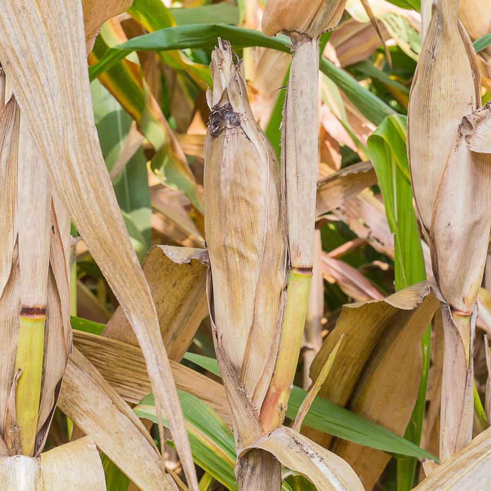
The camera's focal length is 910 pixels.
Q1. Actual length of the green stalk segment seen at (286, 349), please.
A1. 0.097 meters

